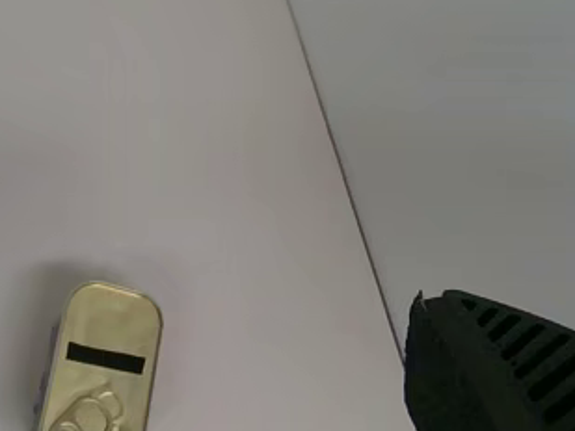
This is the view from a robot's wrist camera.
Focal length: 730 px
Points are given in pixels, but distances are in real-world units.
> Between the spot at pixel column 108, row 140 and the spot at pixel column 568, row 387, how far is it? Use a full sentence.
Taking depth into account, the spot at pixel column 568, row 387 and the spot at pixel column 108, row 140 are 43.7 centimetres apart.
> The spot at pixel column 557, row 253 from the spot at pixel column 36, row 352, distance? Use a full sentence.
The 3D distance between the spot at pixel column 557, row 253 and the spot at pixel column 36, row 352 comes to 30.6 centimetres.
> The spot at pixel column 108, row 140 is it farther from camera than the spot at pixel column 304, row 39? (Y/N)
N.
